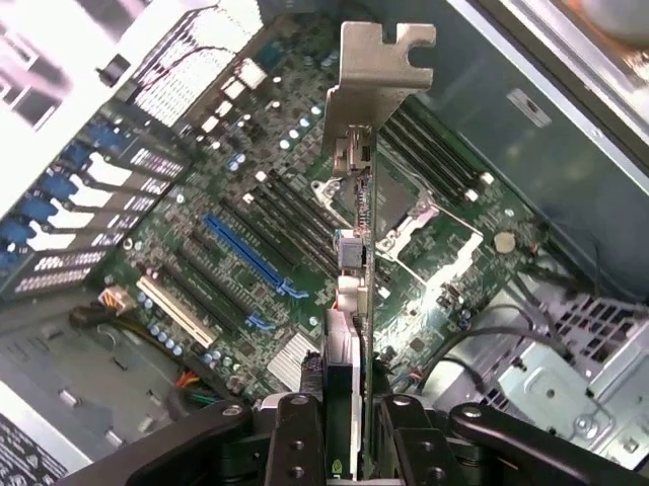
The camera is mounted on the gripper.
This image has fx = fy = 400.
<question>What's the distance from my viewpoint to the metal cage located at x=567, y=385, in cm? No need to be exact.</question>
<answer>Approx. 29 centimetres</answer>
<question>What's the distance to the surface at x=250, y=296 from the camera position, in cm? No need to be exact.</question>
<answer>Approx. 37 centimetres</answer>
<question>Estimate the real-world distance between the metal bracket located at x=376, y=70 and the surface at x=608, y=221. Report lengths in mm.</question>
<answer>Approx. 259 millimetres</answer>
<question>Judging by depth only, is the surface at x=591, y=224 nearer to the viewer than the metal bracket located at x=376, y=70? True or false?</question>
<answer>False</answer>
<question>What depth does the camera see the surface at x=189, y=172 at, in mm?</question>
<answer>Approx. 364 millimetres</answer>
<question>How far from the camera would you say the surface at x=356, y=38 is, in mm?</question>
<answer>Approx. 104 millimetres</answer>
